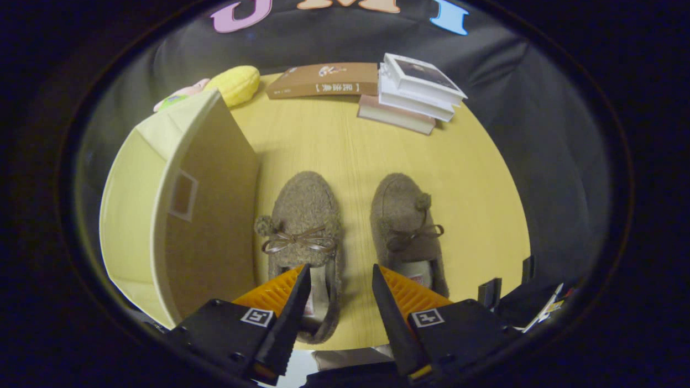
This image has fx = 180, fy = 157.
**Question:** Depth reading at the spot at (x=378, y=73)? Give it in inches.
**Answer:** That's 13.7 in.

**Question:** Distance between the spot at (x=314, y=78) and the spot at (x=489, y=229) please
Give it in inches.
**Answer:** They're about 20.7 in apart.

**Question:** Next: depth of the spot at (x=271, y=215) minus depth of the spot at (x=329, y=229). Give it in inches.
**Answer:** Estimated 3.0 in.

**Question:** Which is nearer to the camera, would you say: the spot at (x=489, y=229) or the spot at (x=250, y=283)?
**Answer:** Looks like the spot at (x=250, y=283).

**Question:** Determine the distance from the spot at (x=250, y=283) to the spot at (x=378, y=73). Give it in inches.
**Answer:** That's roughly 21.3 in.

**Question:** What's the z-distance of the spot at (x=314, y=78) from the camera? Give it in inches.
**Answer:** Somewhere near 13.3 in.

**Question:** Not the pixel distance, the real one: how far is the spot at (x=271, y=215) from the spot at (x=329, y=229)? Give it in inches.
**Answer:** It's about 4.7 in.

